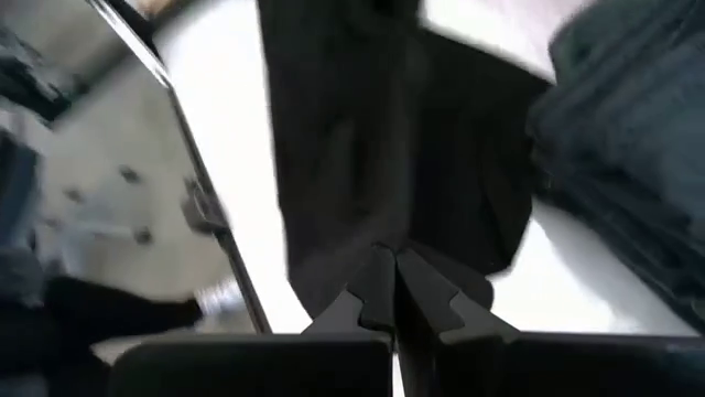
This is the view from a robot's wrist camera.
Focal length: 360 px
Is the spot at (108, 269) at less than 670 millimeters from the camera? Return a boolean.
False
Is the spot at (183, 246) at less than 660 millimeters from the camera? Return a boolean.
False
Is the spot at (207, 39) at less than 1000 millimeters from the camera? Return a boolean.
True
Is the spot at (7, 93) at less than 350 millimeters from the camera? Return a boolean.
False
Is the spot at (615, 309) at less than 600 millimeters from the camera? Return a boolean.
True
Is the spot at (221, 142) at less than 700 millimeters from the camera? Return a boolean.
True
